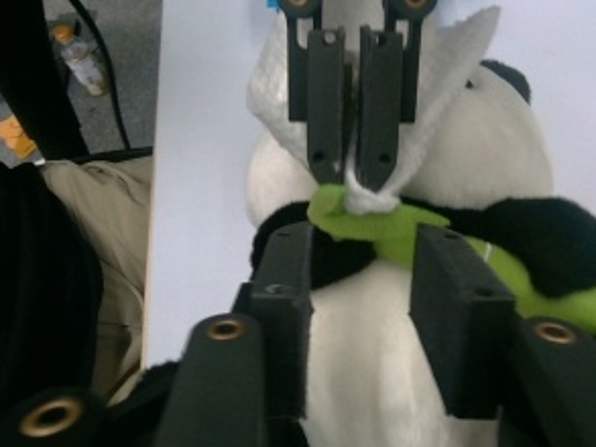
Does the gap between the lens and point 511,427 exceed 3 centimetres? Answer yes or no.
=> Yes
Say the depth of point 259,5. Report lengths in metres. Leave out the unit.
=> 0.362
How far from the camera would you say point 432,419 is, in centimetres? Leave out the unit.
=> 11.4
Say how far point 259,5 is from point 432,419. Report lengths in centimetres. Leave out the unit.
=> 34.5
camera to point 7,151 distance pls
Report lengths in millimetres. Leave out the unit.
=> 1209
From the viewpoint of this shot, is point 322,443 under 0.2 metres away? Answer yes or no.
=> Yes
